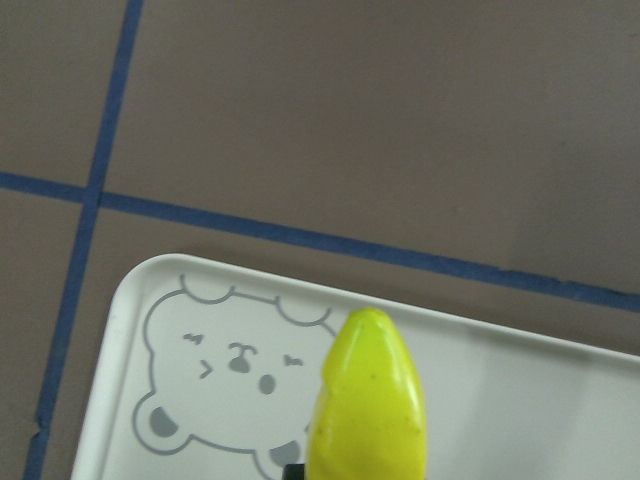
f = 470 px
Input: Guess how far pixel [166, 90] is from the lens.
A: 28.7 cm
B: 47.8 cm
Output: A: 28.7 cm
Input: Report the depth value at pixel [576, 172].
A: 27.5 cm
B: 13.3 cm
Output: A: 27.5 cm
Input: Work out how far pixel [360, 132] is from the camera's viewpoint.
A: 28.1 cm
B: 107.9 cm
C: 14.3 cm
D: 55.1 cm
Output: A: 28.1 cm
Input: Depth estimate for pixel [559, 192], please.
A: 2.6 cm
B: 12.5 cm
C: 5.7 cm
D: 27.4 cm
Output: D: 27.4 cm
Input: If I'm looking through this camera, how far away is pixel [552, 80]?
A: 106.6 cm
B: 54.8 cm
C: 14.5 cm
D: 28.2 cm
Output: D: 28.2 cm
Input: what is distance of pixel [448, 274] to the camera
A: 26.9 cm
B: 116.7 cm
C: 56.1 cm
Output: A: 26.9 cm
